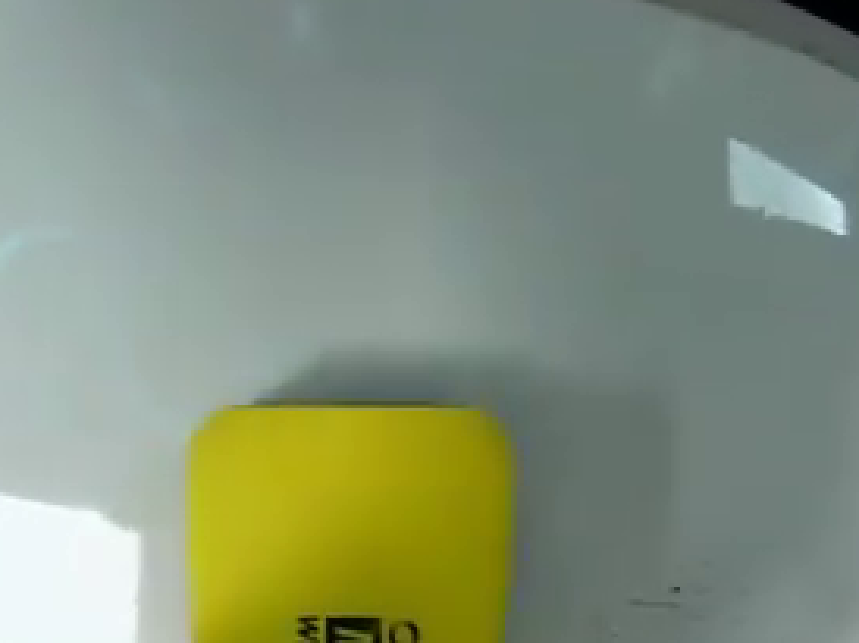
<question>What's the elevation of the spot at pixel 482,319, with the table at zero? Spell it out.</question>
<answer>Zero centimetres.</answer>
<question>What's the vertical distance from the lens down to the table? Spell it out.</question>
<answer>Twelve centimetres.</answer>
